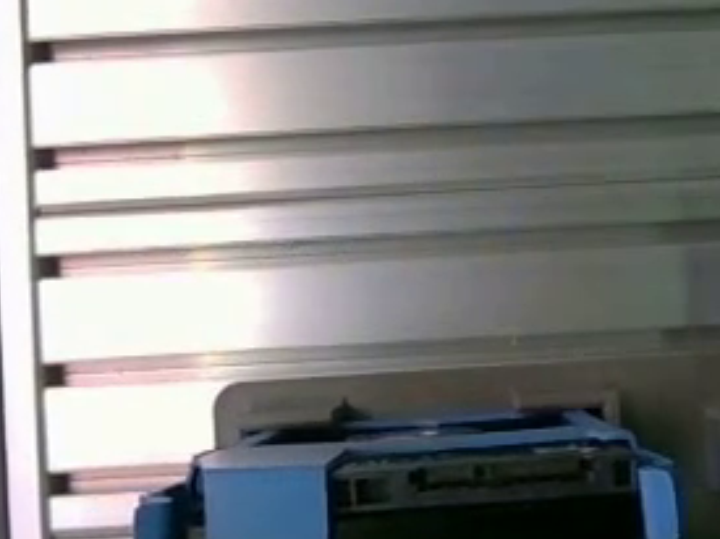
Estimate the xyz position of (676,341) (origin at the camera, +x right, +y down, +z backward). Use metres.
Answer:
(0.117, 0.026, -0.371)

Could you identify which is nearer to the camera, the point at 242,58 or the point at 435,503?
the point at 435,503

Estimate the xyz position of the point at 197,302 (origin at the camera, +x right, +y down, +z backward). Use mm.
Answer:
(-58, 12, -389)

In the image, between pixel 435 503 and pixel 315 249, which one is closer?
pixel 435 503

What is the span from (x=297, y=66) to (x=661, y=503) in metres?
0.236

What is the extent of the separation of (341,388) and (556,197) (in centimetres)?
10.5

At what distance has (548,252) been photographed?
37.8 cm

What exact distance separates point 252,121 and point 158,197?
0.146 ft

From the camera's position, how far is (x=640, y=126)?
377 millimetres

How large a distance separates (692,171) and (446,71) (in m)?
0.098

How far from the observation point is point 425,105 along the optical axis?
0.385m

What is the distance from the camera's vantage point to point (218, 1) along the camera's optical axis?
0.395 meters

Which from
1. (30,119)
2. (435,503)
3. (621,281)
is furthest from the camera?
(30,119)

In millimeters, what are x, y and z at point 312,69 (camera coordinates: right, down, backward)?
(-17, -74, -390)

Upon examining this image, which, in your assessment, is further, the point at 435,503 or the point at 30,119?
the point at 30,119

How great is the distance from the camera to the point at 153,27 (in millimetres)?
397

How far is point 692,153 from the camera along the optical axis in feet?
1.228

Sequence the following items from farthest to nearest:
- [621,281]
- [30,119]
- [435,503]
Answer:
[30,119] → [621,281] → [435,503]

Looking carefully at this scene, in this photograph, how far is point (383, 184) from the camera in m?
0.385

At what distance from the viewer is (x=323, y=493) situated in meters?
0.221

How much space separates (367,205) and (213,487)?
0.589ft

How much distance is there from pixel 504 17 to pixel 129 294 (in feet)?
0.564

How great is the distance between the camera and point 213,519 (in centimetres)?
22.2
